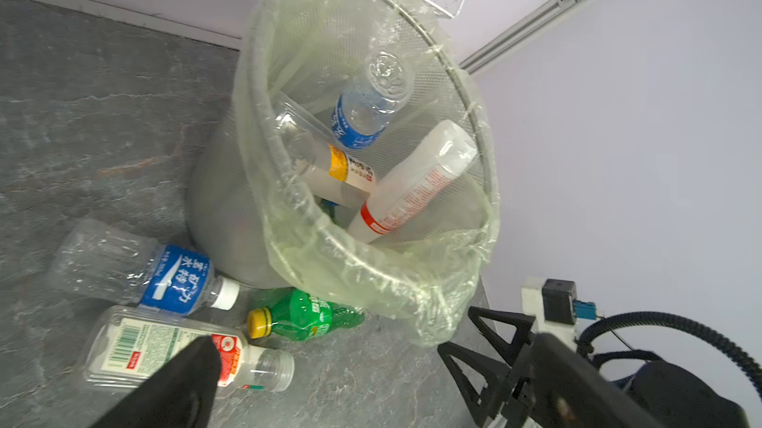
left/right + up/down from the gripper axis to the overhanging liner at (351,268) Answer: Left: 0.3in, then down: 1.6in
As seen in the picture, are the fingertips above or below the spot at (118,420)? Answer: Above
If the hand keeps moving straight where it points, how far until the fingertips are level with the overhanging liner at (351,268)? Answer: 3.2in
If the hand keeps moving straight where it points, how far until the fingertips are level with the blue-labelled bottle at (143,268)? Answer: 6.6in
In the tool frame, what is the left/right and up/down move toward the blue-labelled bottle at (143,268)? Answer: Left: 8.4in, then down: 4.8in
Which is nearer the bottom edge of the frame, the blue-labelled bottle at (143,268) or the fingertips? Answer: The fingertips
